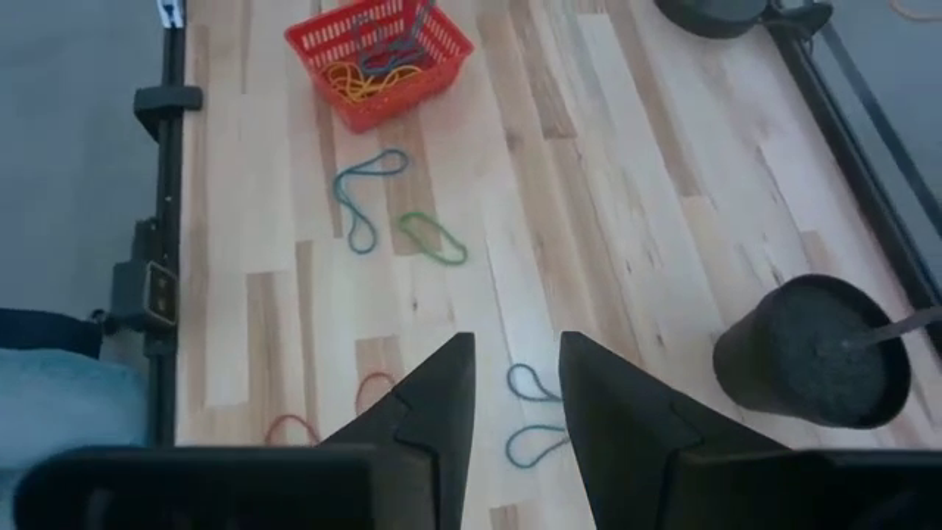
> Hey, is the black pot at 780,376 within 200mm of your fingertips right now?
No
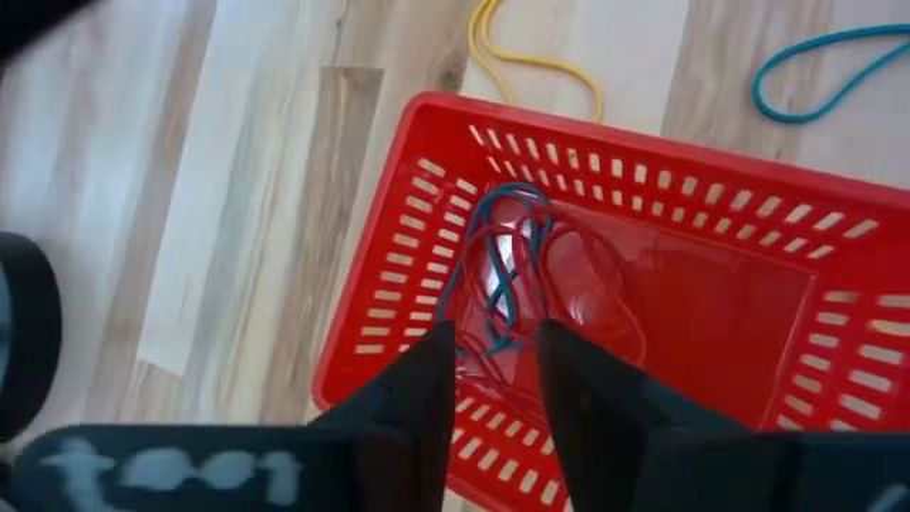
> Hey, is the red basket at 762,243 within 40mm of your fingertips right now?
No
